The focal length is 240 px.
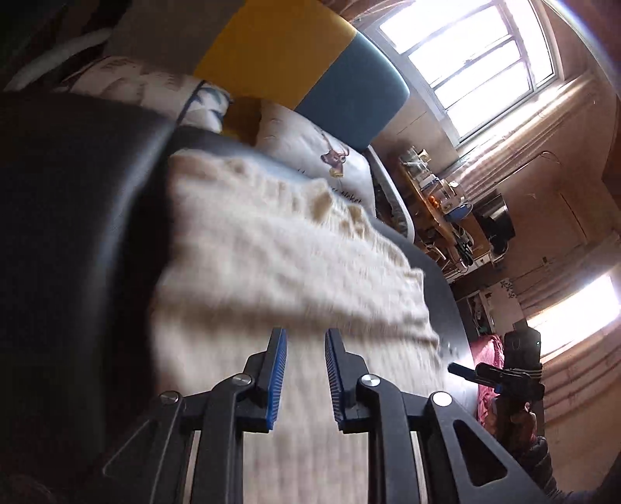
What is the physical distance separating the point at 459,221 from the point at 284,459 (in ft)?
7.541

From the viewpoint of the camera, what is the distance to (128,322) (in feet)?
0.426

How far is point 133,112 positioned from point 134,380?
309mm

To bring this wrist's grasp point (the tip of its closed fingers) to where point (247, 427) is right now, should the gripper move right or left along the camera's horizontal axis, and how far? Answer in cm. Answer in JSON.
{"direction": "left", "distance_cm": 1.9}

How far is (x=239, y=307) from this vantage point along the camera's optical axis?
6.32 inches

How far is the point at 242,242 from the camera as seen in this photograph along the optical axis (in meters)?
0.183

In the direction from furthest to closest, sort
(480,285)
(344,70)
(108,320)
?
(480,285)
(344,70)
(108,320)

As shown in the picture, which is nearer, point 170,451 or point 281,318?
point 170,451

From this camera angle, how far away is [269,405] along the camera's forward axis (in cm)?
7.1

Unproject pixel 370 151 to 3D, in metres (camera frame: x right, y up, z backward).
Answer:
(0.278, 0.509, -0.909)

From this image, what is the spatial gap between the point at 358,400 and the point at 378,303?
0.213m

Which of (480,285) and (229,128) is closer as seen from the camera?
(229,128)

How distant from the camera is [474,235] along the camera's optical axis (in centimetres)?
180.0

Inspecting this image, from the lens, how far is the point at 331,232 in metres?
0.295

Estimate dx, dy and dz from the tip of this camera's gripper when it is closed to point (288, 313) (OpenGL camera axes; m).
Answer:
(-0.014, 0.000, -0.059)

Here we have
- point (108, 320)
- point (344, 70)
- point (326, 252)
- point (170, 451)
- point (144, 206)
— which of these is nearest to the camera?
point (170, 451)

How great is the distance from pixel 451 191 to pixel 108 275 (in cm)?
159.4

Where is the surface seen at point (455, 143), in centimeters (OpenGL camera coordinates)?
(106.6, 90.5, -128.0)

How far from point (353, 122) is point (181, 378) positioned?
969 mm

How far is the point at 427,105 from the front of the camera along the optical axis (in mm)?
1001

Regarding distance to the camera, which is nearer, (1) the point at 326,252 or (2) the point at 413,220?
(1) the point at 326,252

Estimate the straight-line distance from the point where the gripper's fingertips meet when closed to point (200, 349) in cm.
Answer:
6.6

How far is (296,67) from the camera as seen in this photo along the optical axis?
22.25 inches

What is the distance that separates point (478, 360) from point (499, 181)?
1402 mm

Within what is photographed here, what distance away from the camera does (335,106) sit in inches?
28.42

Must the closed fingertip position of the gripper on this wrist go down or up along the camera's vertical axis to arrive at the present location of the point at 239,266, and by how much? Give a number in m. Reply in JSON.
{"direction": "up", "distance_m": 0.037}

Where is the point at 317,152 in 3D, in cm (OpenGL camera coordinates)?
(3.4, 35.6, -66.0)
